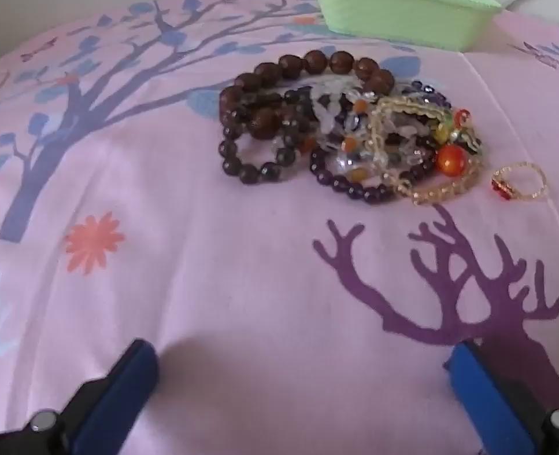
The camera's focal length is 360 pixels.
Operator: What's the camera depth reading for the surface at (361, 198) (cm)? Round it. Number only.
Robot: 15
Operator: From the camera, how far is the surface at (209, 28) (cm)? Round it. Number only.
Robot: 30
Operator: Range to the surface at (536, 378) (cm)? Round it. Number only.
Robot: 10
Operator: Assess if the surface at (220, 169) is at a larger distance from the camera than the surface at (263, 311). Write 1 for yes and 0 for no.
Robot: 1
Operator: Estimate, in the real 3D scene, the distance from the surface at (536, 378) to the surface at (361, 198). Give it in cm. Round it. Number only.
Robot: 10
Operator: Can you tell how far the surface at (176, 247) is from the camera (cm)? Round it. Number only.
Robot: 14
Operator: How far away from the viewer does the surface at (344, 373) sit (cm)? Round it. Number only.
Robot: 11
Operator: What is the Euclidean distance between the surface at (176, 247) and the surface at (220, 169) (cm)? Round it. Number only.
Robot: 5
